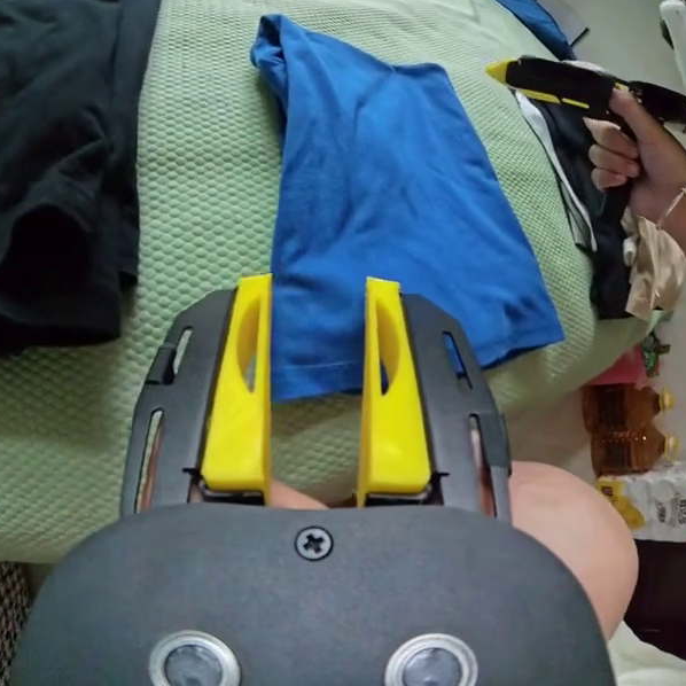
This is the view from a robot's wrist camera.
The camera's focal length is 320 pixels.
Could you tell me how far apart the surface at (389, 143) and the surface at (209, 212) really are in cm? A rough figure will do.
20 centimeters
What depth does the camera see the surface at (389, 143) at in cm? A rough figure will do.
29 centimeters
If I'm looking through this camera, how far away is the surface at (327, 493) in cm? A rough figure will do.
26 centimeters
